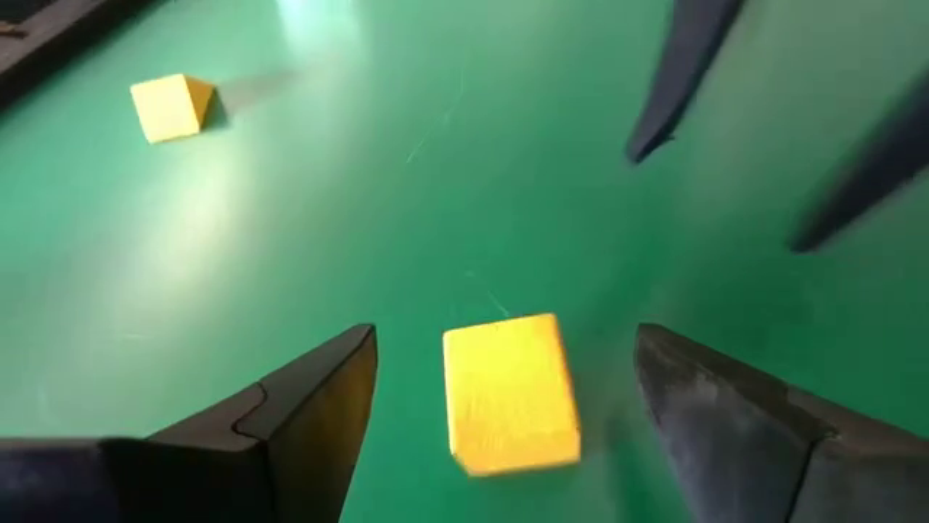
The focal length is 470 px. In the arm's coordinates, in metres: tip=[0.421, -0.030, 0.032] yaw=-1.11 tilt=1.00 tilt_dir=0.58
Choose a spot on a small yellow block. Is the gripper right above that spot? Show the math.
Small yellow block: at (508, 392)
Going straight down, the gripper lands at: (512, 352)
Error right in the picture: about -0.001 m
Error up in the picture: about -0.009 m
Picture right, in the arm's axes = (cos(yaw), sin(yaw)) = (cos(-1.11), sin(-1.11)) = (0.445, -0.896)
Picture up, in the arm's axes = (-sin(yaw), cos(yaw)) = (0.896, 0.445)
Move = error right * picture right + error up * picture up = -0.001 * (0.445, -0.896) + (-0.009) * (0.896, 0.445) = (-0.009, -0.003) m
New position = tip + move = (0.421, -0.030) + (-0.009, -0.003) = (0.412, -0.033) m
Length of the move = sqrt((-0.009)^2 + (-0.003)^2) = 0.009 m
Lined up (within 0.02 m)? 0.009 < 0.02, so yes
